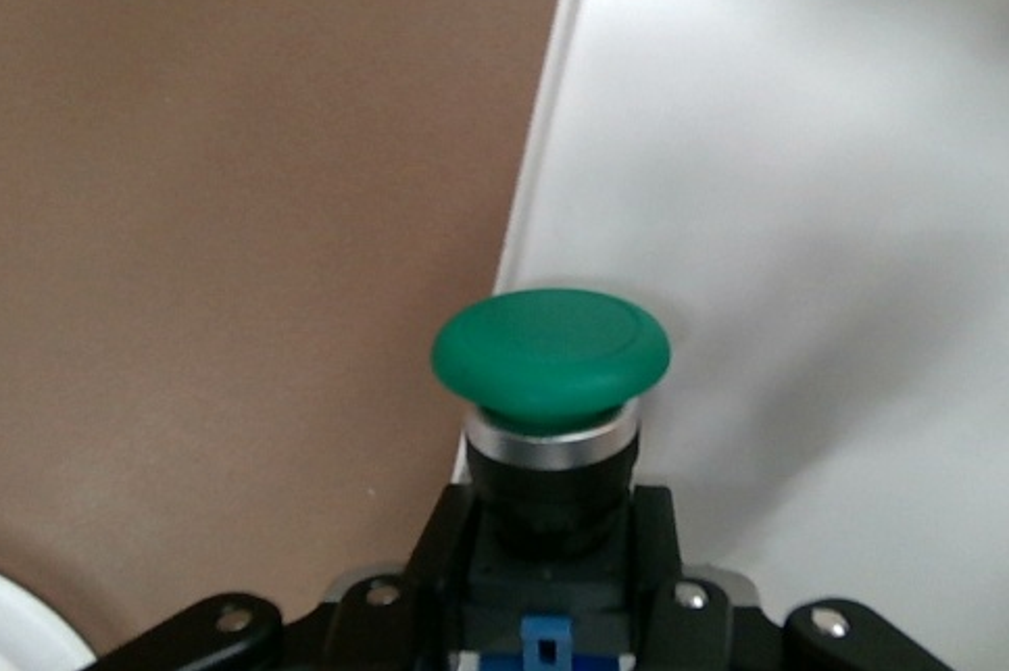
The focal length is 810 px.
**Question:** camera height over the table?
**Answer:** Approximately 23.1cm

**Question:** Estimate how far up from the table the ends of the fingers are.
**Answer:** Approximately 9.0cm

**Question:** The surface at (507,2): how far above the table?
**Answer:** Approximately 0.0cm

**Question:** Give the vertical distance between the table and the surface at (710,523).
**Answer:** Approximately 4.9cm

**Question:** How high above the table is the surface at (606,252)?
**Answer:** Approximately 5.2cm

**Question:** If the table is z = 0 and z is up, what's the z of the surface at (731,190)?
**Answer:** Approximately 4.8cm

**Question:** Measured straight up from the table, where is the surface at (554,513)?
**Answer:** Approximately 11.5cm

